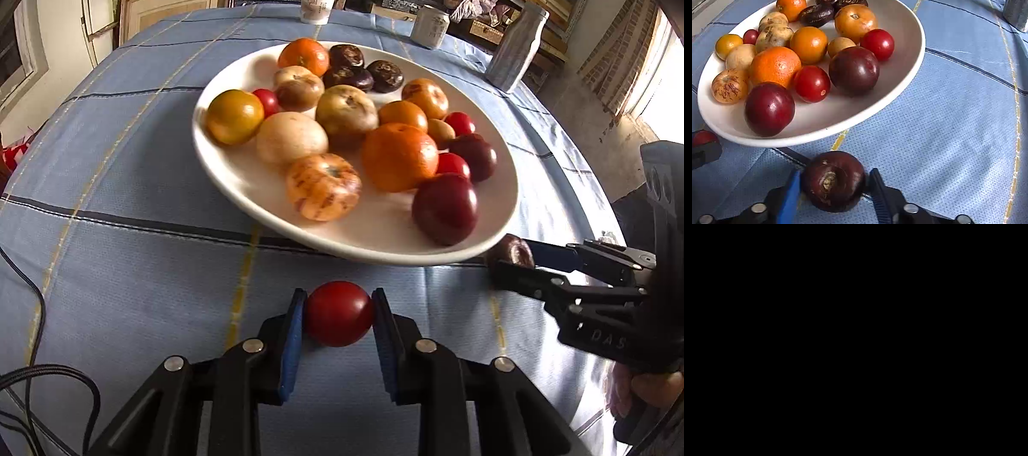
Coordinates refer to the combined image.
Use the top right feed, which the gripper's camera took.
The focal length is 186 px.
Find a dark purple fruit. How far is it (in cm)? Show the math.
Position in the image: (833, 181)
Opposite edges: (816, 207), (850, 154)
Size in the image = sqrt((850 - 816)^2 + (207 - 154)^2) = 63 px
True size ≈ 4.0 cm
Depth = focal length * true size / size in the image = 186 * 4.0 / 63 = 11.8 cm
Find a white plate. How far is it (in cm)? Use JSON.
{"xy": [901, 42], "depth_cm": 16.3}
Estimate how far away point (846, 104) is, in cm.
14.8
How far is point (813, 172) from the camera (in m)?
0.114
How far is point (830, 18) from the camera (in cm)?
21.1
